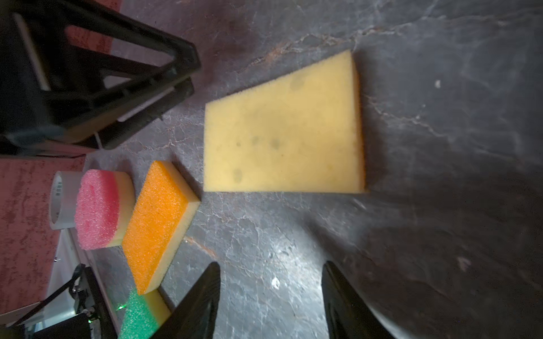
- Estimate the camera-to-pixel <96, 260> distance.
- approx. 32.4 centimeters
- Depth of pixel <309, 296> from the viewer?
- approx. 12.2 centimeters
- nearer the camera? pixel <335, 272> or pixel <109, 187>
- pixel <335, 272>
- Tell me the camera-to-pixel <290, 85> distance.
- approx. 11.9 centimeters
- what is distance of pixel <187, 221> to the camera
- approx. 19.0 centimeters
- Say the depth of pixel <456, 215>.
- approx. 8.8 centimeters
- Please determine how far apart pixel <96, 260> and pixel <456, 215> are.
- approx. 46.5 centimeters
